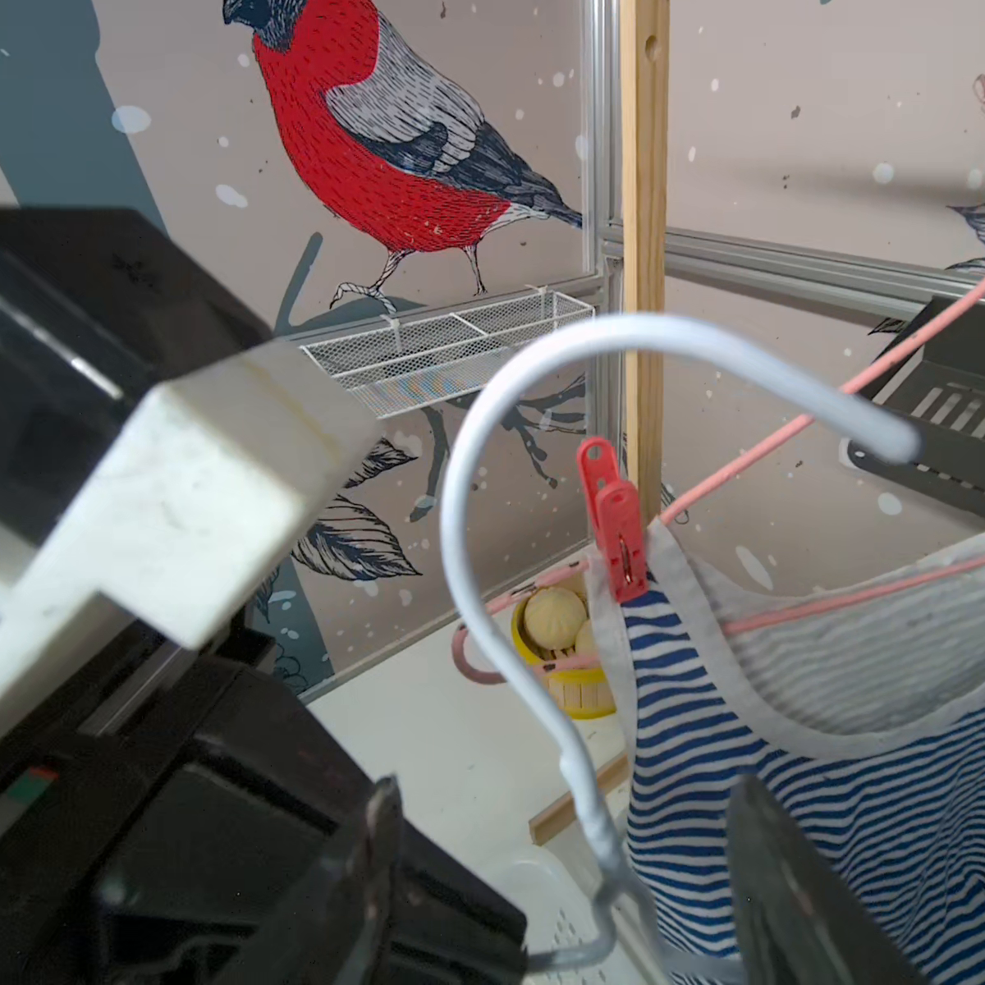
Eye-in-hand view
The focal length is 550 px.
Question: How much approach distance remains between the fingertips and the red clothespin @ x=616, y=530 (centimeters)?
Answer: 8.4

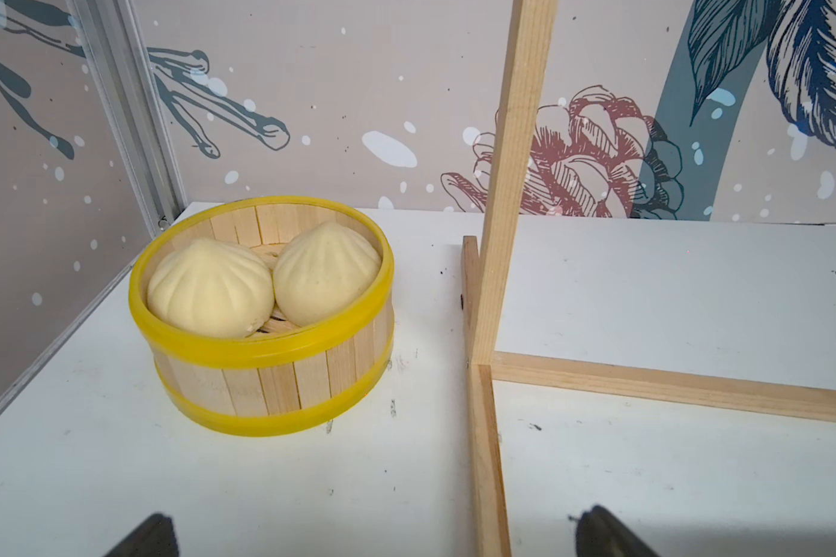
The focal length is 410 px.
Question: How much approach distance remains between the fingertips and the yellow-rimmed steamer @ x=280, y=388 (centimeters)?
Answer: 11.1

